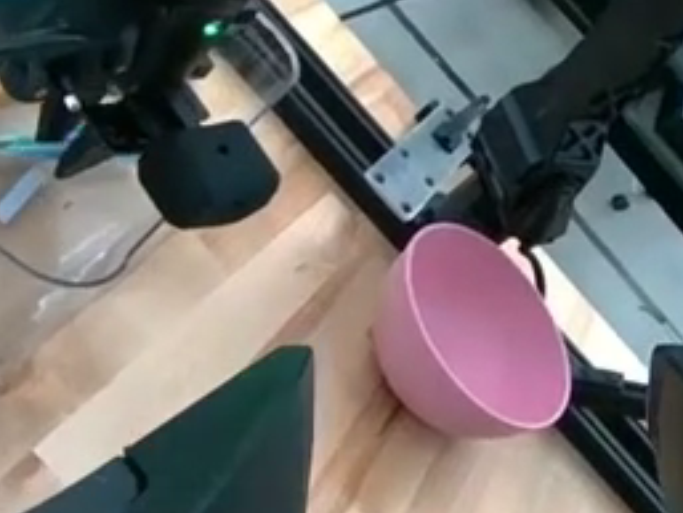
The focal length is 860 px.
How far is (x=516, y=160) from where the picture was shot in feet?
1.952

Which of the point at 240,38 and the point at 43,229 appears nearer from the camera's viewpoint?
the point at 43,229

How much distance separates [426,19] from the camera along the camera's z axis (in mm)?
2917

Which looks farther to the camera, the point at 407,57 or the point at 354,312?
the point at 407,57

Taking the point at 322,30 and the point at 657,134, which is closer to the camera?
the point at 322,30

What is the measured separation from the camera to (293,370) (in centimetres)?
9.8

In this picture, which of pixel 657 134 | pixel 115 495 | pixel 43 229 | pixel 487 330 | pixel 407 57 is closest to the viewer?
pixel 115 495

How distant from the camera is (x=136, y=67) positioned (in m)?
0.389

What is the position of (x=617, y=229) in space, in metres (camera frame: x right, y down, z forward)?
(1.026, -0.099, 3.114)

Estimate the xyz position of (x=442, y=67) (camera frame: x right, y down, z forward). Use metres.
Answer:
(0.336, -0.621, 2.797)

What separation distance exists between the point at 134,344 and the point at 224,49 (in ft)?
0.897

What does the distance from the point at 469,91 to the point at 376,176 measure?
2269mm

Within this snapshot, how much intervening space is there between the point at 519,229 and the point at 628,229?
2.729 meters

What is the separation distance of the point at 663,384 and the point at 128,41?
1.047 ft

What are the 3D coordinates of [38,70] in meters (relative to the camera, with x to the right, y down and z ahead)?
(-0.123, -0.076, 0.360)

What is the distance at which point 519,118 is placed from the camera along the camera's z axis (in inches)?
23.60

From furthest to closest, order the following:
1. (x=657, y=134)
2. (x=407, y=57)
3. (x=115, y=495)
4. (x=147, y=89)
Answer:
(x=407, y=57) > (x=657, y=134) > (x=147, y=89) > (x=115, y=495)

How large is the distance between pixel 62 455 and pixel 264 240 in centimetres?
20.8

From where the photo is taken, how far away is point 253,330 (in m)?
0.524

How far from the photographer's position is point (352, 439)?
525mm

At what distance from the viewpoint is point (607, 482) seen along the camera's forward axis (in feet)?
2.211

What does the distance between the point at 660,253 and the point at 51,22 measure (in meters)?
3.180

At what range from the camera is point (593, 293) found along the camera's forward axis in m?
2.745
